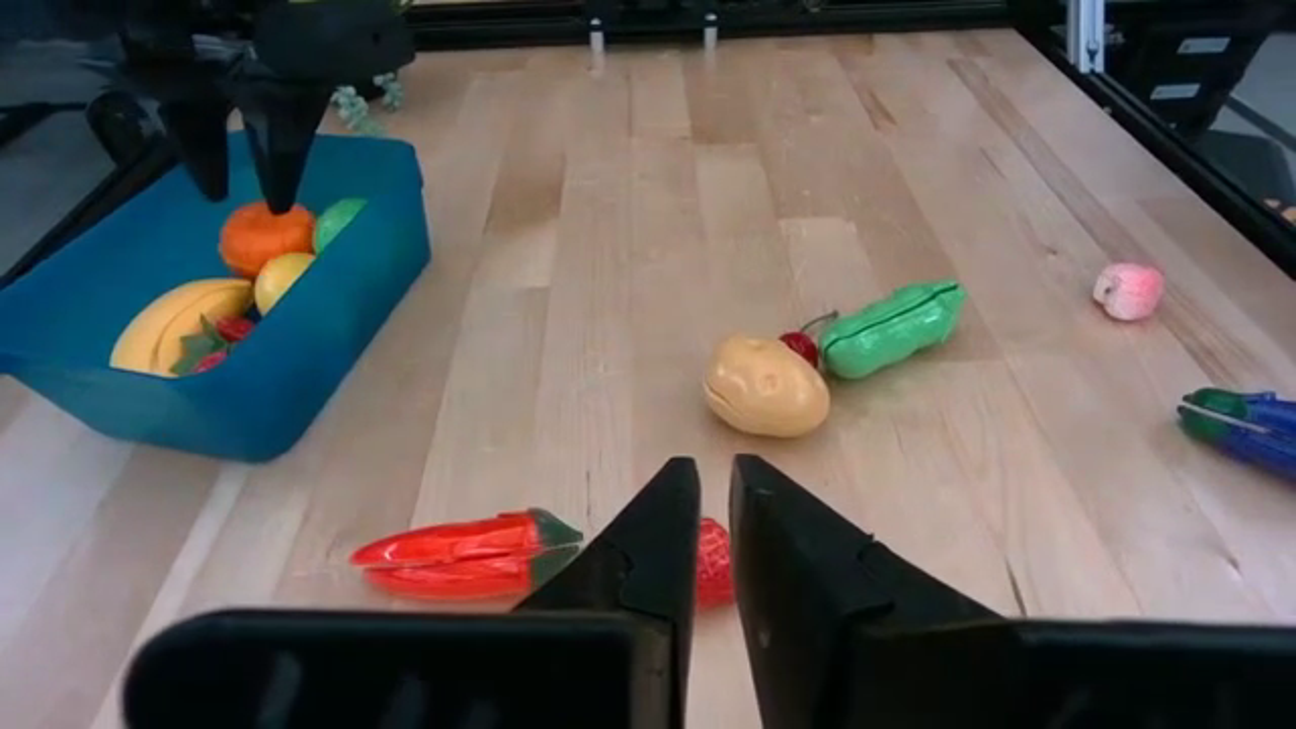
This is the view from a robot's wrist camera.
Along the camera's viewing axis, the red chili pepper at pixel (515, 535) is 23.6 centimetres out.
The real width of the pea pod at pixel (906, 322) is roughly 2.9 centimetres.
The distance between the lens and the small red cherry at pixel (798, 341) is 31.4 centimetres.
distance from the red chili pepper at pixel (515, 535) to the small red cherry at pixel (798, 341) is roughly 16.0 centimetres
